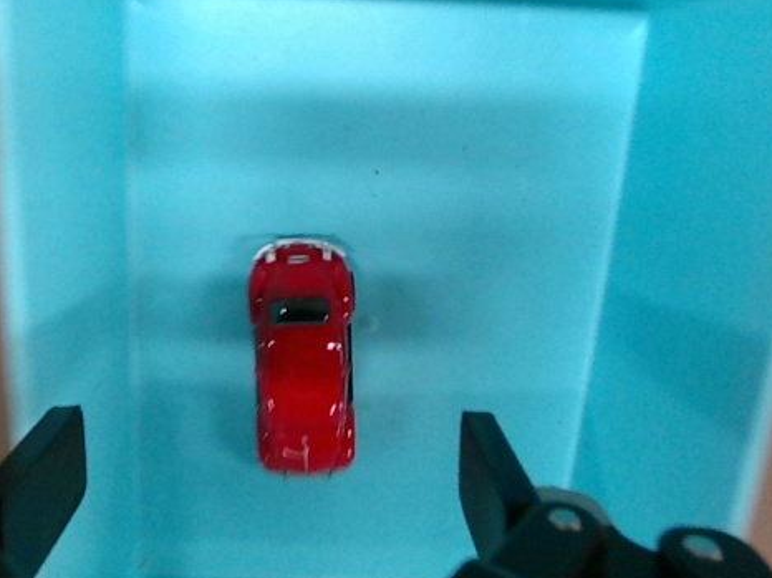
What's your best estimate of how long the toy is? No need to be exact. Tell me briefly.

It comes to about 98mm.

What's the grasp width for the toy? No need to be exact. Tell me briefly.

About 39mm, judging by the image.

